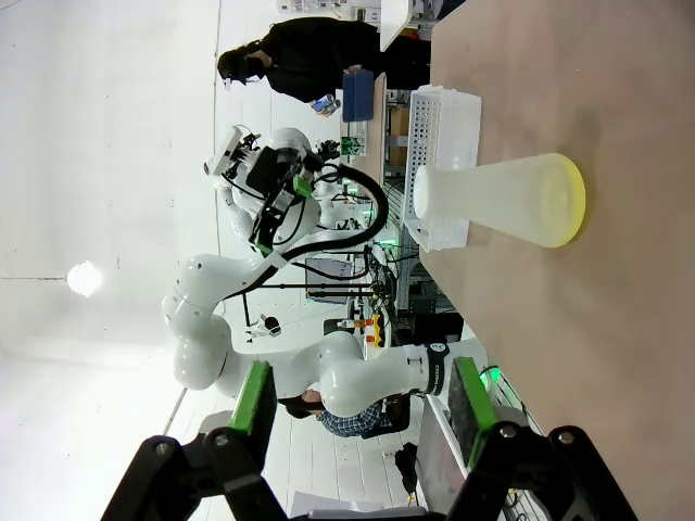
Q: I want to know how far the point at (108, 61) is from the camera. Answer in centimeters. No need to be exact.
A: Depth: 350 centimeters.
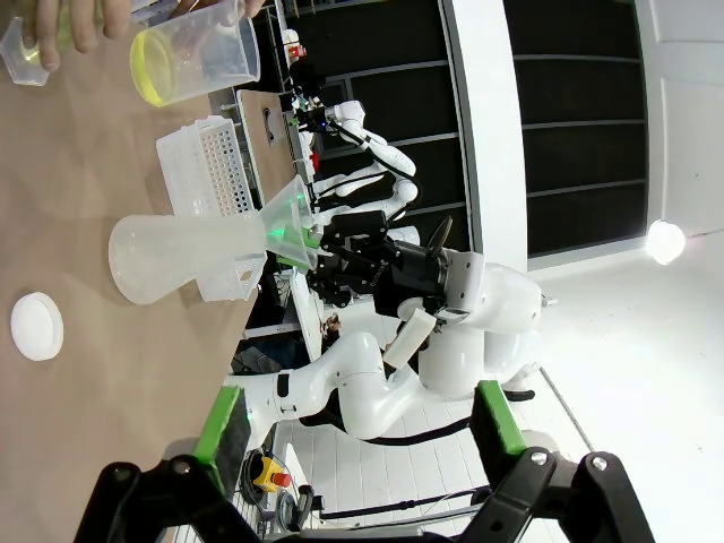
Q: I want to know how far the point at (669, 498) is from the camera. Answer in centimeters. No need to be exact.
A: Depth: 193 centimeters.
